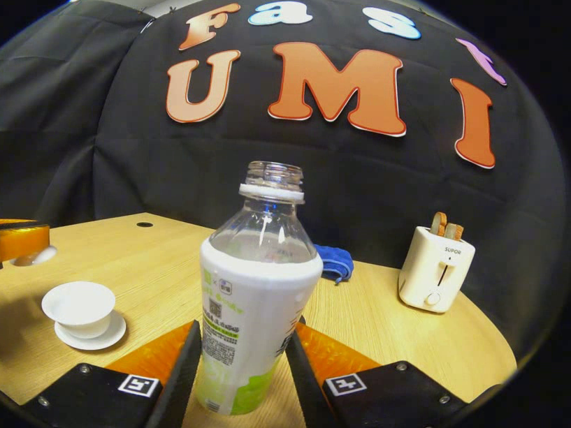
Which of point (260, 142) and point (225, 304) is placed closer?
point (225, 304)

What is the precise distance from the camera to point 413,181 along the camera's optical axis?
1.552 ft

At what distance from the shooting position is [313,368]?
82 millimetres

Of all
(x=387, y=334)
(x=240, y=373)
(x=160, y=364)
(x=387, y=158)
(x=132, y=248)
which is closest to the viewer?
(x=160, y=364)

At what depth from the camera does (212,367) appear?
0.10 meters

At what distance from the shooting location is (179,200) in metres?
0.65

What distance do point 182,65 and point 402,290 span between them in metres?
0.95

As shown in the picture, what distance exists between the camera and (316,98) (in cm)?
48.3

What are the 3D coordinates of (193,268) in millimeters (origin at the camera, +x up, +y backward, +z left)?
(-116, -379, 168)

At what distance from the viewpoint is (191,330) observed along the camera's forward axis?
4.34 inches

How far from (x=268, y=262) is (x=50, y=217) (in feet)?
3.26

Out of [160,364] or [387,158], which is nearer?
[160,364]

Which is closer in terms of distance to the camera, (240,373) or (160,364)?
(160,364)

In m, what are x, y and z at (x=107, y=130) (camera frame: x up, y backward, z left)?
(0.428, -0.659, 0.716)

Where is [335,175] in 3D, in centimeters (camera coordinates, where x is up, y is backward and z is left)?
(10.5, -52.5, -12.2)

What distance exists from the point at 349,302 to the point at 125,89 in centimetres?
110.1

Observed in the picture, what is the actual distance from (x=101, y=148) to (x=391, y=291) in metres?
1.15

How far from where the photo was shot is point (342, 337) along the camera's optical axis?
0.825 ft

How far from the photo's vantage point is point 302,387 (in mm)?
76

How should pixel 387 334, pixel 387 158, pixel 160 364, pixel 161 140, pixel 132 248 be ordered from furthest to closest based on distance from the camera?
pixel 161 140, pixel 387 158, pixel 132 248, pixel 387 334, pixel 160 364

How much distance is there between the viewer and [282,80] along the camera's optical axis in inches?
19.46

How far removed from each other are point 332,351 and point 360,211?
46.9 cm

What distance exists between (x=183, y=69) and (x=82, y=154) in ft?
1.81
